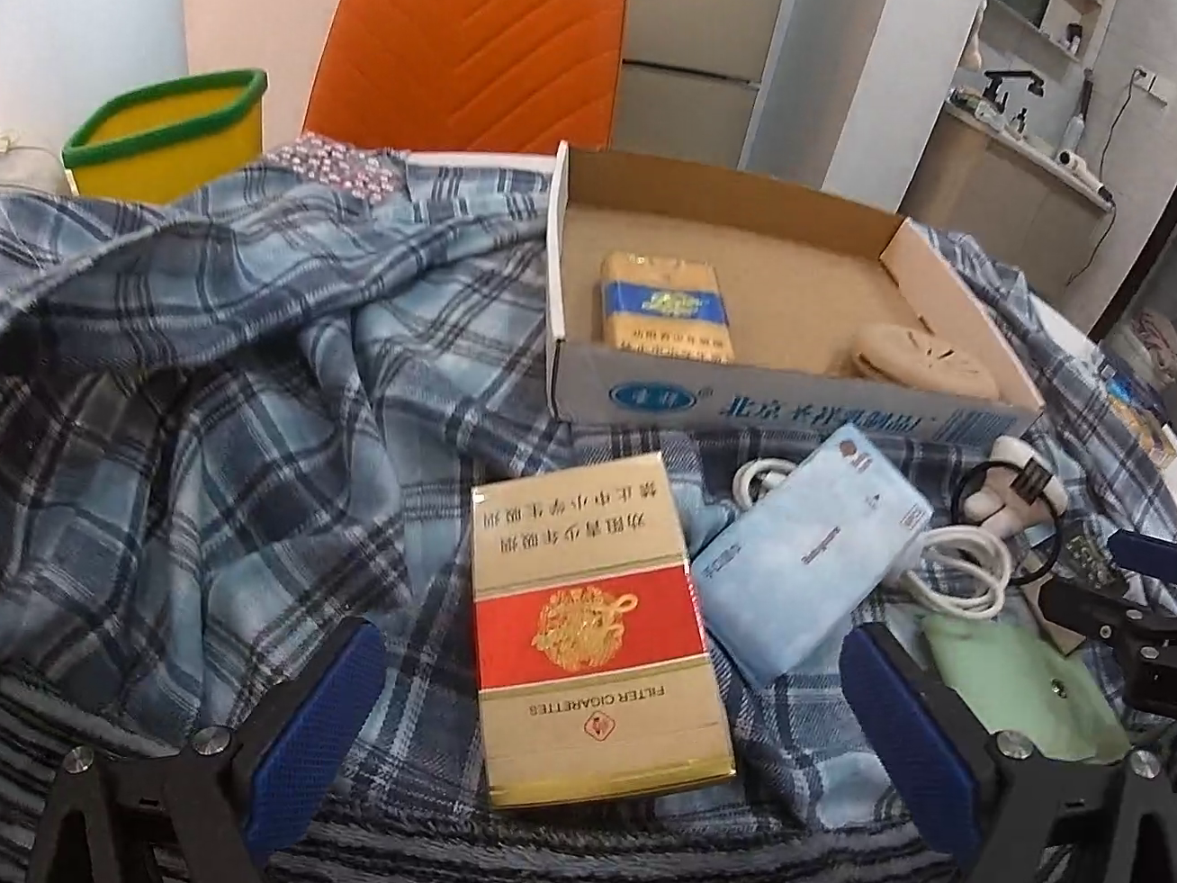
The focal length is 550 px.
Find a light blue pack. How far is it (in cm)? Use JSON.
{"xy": [783, 581], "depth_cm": 14.6}
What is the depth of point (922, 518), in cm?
14.9
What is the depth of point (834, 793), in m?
0.121
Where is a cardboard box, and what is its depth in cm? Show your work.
Location: (593, 666)
Endpoints: (477, 652), (699, 615)
Apparent size = sqrt((699 - 477)**2 + (652 - 615)**2) = 225 px
Physical size ~ 5.3 cm
Depth = focal length * physical size / apparent size = 550 * 5.3 / 225 = 13.0 cm
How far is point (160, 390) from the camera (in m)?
0.158
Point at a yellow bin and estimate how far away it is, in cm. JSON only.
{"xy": [213, 118], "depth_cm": 19.9}
